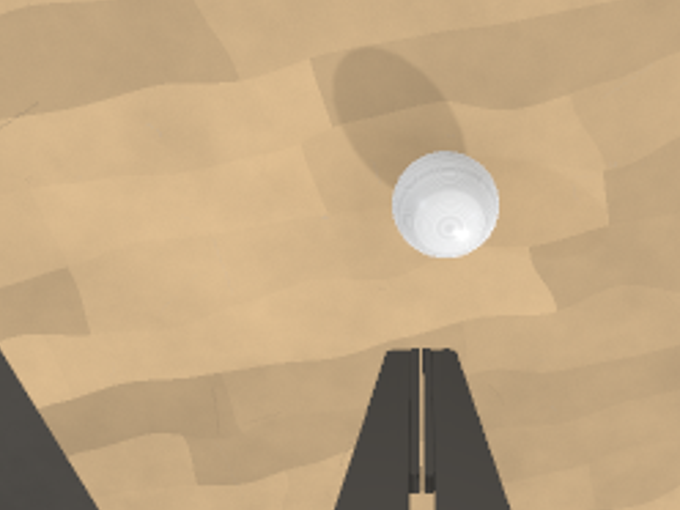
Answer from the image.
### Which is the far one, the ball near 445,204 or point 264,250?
Point 264,250

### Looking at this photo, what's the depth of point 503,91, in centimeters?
23.6 cm

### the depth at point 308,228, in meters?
0.274 m

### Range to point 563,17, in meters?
0.220 m

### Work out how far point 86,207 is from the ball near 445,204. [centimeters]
15.8 cm

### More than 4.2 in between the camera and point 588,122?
Yes

